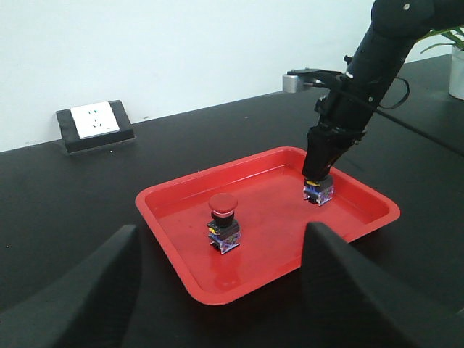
Measured sideways from the fingers, the position of the tray near (272, 214) is 80 mm to the right.
The approach-axis offset between the TCP and the tray near (272, 214) is 382 mm.
